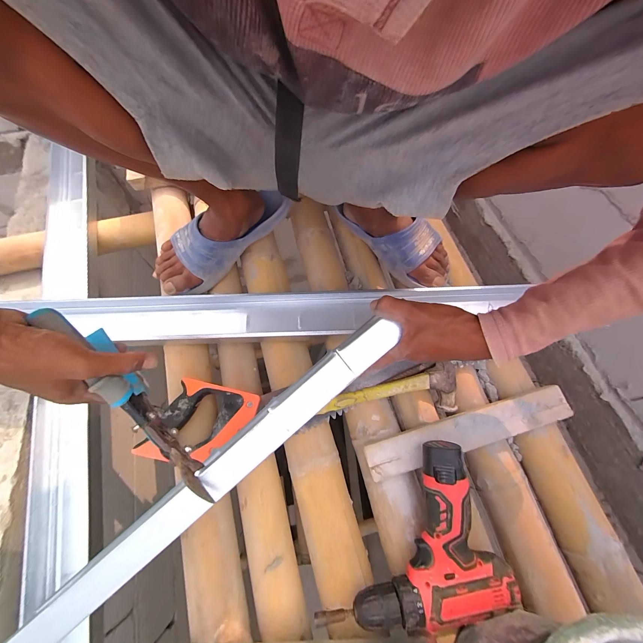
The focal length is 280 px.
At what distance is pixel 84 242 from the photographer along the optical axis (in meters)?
0.56

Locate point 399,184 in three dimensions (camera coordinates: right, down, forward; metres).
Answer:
(0.082, -0.145, 0.297)

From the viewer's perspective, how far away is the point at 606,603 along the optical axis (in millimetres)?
349

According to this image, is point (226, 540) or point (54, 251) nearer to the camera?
point (226, 540)

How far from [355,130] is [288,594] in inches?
21.99

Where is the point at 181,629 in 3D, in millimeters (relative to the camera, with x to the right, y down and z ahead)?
(-385, 847, 770)

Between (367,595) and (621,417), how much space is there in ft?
1.90

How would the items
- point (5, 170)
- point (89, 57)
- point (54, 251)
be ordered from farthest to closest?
1. point (5, 170)
2. point (54, 251)
3. point (89, 57)

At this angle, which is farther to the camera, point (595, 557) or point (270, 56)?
point (595, 557)

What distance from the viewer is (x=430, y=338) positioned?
0.30 meters

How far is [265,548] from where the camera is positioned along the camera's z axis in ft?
1.21

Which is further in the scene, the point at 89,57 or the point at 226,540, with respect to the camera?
the point at 226,540

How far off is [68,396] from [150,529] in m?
0.17

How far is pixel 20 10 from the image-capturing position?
130 mm

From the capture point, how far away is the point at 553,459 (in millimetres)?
411

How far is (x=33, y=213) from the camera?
723mm

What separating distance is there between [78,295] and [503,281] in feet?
3.12

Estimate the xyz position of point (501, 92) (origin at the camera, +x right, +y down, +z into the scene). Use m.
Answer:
(0.129, -0.165, 0.201)

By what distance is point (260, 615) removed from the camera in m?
0.35

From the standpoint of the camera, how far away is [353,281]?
1.742 ft

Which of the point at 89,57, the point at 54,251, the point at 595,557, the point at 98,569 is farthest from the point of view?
the point at 54,251

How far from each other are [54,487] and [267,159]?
1.869 feet

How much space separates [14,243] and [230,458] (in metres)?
0.71
